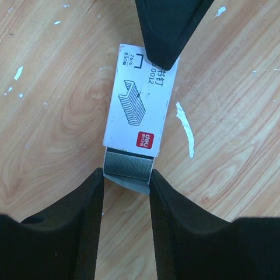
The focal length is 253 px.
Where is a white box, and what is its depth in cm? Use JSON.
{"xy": [141, 99], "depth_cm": 13.0}
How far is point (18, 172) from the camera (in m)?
0.157
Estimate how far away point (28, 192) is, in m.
0.157
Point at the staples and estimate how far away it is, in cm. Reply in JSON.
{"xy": [128, 165], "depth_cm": 13.9}
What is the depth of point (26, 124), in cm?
15.4
